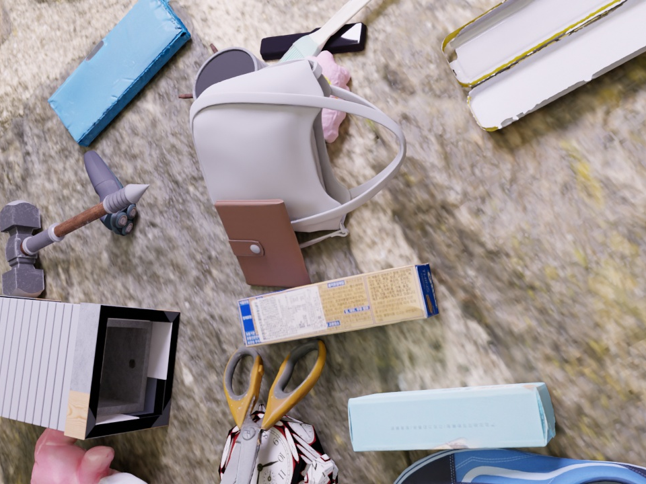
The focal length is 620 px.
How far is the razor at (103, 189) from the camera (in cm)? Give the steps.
Opposite edges: (83, 154), (131, 230)
Real size parallel to the image plane ≈ 12.5 cm
Apparent size = sqrt((131 - 83)^2 + (230 - 154)^2) = 90 px
Depth = focal length * real size / apparent size = 620 * 12.5 / 90 = 86.1 cm
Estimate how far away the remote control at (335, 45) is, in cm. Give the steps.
Opposite edges: (260, 47), (367, 36)
Real size parallel to the image plane ≈ 12.9 cm
Apparent size = sqrt((367 - 260)^2 + (47 - 36)^2) = 108 px
Depth = focal length * real size / apparent size = 620 * 12.9 / 108 = 74.1 cm
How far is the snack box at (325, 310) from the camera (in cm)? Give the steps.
Opposite edges: (240, 321), (434, 288)
Real size parallel to the image plane ≈ 20.7 cm
Apparent size = sqrt((434 - 240)^2 + (321 - 288)^2) = 197 px
Depth = focal length * real size / apparent size = 620 * 20.7 / 197 = 65.1 cm
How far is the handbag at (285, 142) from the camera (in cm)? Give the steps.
Opposite edges: (194, 146), (406, 146)
Real size parallel to the image plane ≈ 22.9 cm
Apparent size = 406 - 194 = 212 px
Depth = focal length * real size / apparent size = 620 * 22.9 / 212 = 67.0 cm
